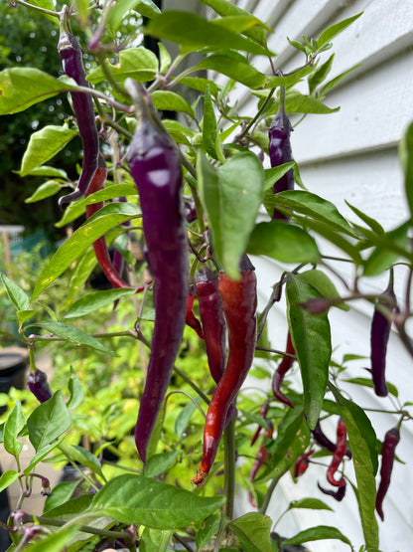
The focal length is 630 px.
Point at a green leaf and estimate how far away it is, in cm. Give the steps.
Pixel: (362, 463)
Opposite edges: (333, 386), (374, 549)
Span in the image = √((374 - 333)² + (549 - 386)²) = 168 px
Real span ≈ 7.9 cm
Distance = focal length × real span / span in the image = 630 × 7.9 / 168 = 29.6 cm
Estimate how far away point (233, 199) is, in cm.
19.4
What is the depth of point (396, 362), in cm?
42.4
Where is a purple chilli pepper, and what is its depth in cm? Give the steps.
Pixel: (161, 252)
Opposite edges: (140, 88), (143, 460)
Span in the image = √((143 - 140)² + (460 - 88)²) = 372 px
Real span ≈ 12.0 cm
Distance = focal length × real span / span in the image = 630 × 12.0 / 372 = 20.3 cm
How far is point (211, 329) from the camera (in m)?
0.291
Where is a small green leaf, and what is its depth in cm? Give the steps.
Pixel: (74, 335)
Opposite edges: (36, 322), (118, 355)
Span in the image = √((118 - 36)² + (355 - 322)²) = 88 px
Real span ≈ 4.4 cm
Distance = focal length × real span / span in the image = 630 × 4.4 / 88 = 31.5 cm
